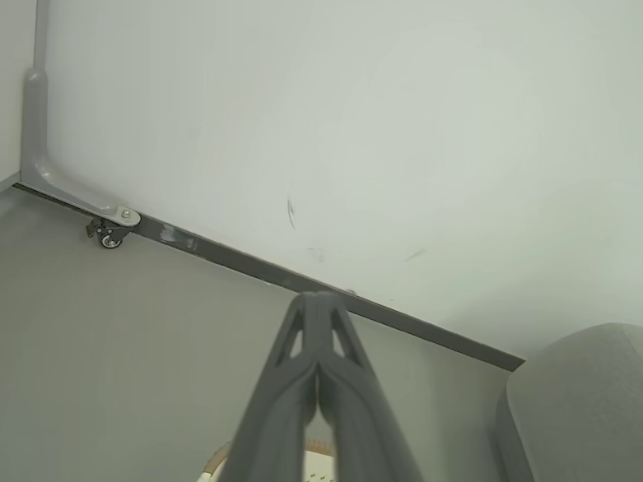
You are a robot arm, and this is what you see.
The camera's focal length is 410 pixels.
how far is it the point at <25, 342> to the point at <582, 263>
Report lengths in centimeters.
Around 92.1 cm, point to point.

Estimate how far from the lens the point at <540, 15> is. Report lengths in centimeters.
Roughly 54.0 cm from the viewpoint.

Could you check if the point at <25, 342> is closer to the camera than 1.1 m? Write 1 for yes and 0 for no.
1

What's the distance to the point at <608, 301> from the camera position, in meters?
Its depth is about 0.808 m.

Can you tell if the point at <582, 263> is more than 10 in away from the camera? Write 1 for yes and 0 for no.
1

